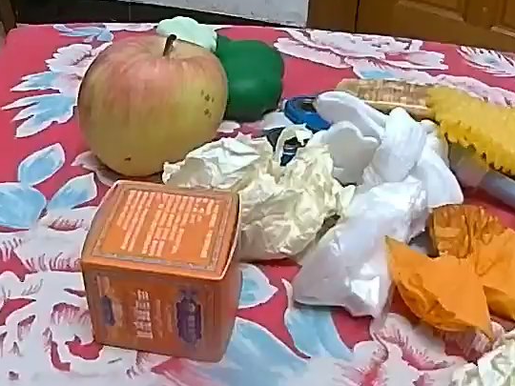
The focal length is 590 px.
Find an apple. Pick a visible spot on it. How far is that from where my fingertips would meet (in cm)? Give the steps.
Where the fingertips would meet: at (172, 377), depth ≈ 13.1 cm
Apple: at (152, 99), depth ≈ 25.7 cm
Ahead = object depth - fingertip depth = 25.7 - 13.1 = 12.6 cm
Right of the fingertips ≈ -0.9 cm
Down from the fingertips ≈ -9.0 cm
Total distance = √(ahead² + right² + down²) = √(12.6² + (-0.9)² + (-9.0)²) = 15.5 cm
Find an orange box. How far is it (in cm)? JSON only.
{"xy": [157, 258], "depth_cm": 18.7}
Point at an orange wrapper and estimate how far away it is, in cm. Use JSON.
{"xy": [464, 233], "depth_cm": 22.5}
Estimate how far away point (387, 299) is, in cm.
21.2
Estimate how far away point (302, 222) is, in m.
0.232
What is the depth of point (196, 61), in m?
0.269
